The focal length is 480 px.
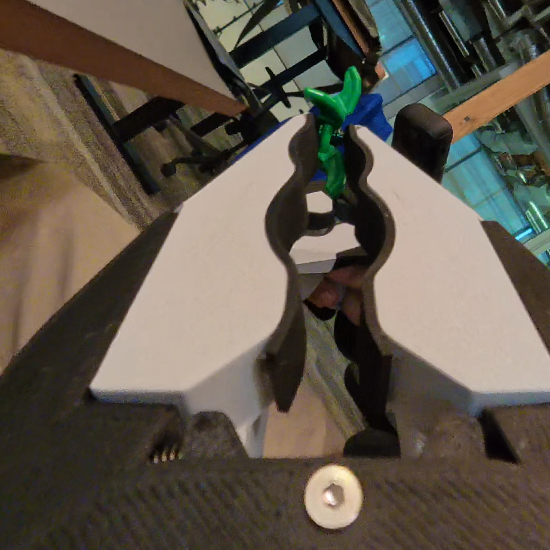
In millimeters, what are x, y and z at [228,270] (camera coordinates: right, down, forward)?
(-7, -2, 86)

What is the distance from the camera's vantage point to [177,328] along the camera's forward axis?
79 millimetres

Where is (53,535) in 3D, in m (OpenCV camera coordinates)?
(-0.021, 0.024, 0.058)

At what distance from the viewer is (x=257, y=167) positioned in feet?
0.35

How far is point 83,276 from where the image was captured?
1.211 ft

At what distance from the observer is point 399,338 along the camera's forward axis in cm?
7.3

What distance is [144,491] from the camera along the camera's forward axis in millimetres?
59

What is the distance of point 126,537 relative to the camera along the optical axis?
56mm

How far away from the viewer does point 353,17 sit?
1663mm

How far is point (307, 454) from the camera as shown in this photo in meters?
0.40

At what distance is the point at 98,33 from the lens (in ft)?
0.87
